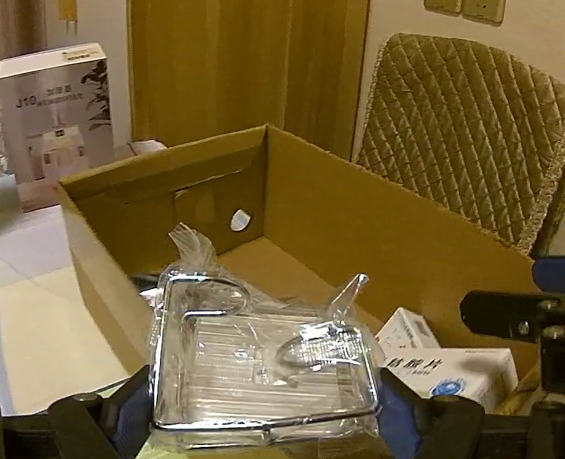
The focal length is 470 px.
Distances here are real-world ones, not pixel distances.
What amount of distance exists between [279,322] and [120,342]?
20.7 cm

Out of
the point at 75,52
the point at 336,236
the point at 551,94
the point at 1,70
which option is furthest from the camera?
the point at 551,94

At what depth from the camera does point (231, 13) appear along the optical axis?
0.726 m

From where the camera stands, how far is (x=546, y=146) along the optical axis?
60.8 centimetres

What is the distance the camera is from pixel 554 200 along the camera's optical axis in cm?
63.5

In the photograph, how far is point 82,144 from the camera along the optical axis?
536 millimetres

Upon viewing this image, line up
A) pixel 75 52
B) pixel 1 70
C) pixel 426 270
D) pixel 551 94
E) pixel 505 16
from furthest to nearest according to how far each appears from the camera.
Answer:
1. pixel 505 16
2. pixel 551 94
3. pixel 75 52
4. pixel 1 70
5. pixel 426 270

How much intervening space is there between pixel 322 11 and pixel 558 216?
0.558 m

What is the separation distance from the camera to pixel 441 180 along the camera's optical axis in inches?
31.04

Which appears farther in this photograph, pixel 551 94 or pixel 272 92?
pixel 272 92

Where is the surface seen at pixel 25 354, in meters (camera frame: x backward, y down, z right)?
(-0.345, 0.102, -0.215)

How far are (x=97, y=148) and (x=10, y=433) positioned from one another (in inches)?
20.58

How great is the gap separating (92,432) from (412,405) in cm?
7.4

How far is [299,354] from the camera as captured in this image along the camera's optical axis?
14.2 cm

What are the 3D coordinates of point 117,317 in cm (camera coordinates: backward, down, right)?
(-28.8, 5.6, -10.6)

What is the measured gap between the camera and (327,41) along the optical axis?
87.5 cm

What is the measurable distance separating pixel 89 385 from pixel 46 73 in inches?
13.89

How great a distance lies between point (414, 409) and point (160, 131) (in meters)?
0.719

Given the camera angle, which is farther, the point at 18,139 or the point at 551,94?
the point at 551,94

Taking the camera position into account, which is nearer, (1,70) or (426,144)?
(1,70)

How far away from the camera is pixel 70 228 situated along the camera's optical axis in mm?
334

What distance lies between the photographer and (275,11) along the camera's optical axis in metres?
0.773

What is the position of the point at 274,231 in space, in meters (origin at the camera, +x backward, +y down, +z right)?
(-0.497, 0.002, -0.008)
